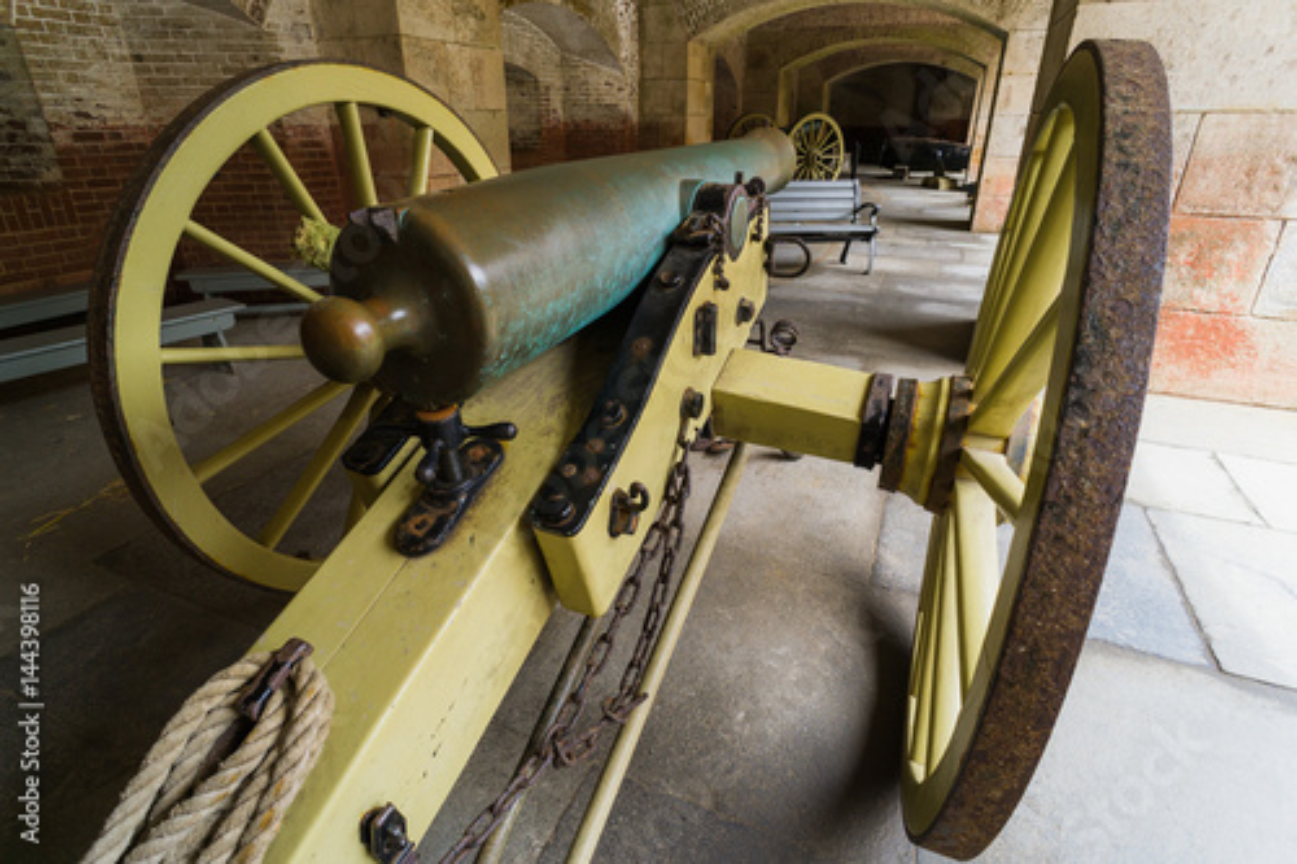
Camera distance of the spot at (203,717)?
37.7in.
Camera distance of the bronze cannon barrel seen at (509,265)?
46.2in.
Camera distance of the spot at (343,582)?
48.2in.
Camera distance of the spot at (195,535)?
66.8in.
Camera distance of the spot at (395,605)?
47.1in.
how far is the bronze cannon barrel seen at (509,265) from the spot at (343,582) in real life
22.1in.
